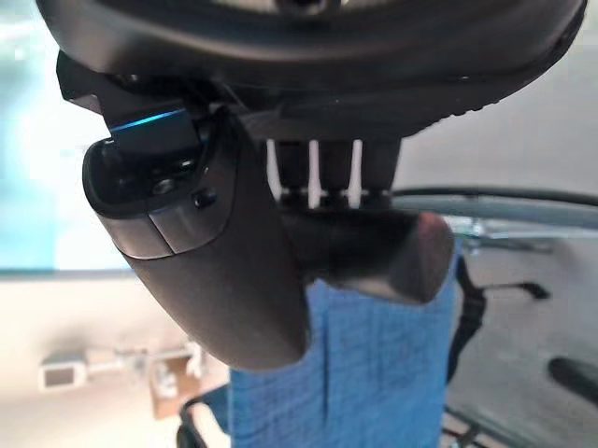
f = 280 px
| distance camera to pixel x=198, y=293 | 6.7 centimeters. |
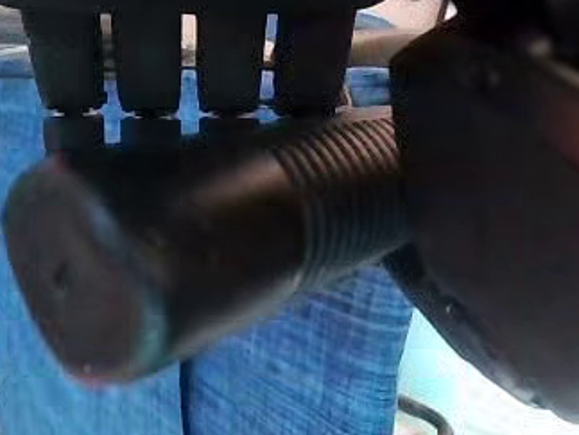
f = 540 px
| distance camera to pixel x=276, y=56 | 12.0 centimeters. |
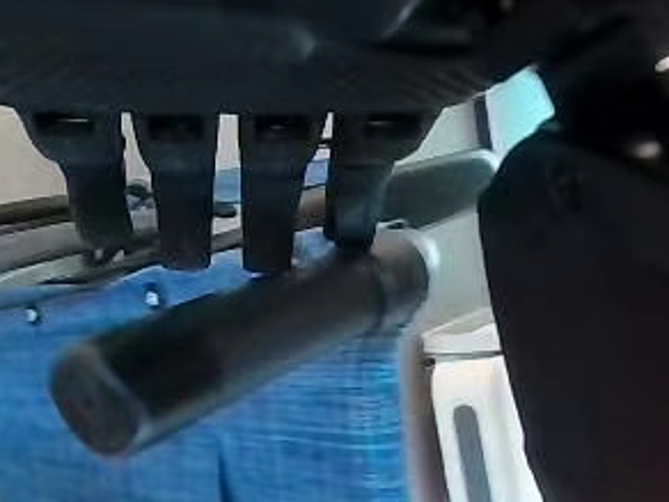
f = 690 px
| distance camera to pixel x=347, y=425 | 27.0 centimeters. |
